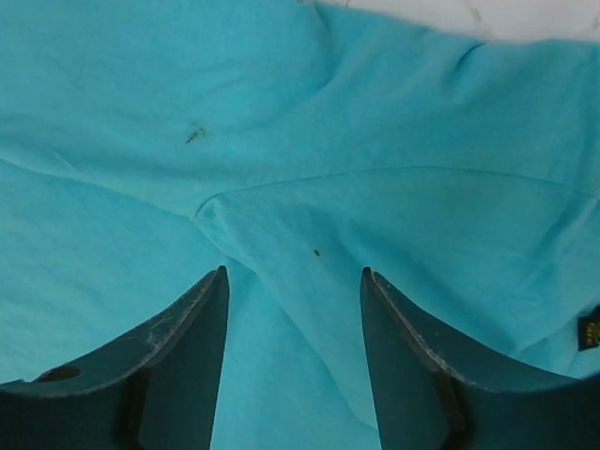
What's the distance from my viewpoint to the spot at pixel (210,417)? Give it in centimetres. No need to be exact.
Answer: 12 cm.
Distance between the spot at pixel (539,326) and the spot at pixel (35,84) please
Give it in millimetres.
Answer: They're about 278 mm apart.
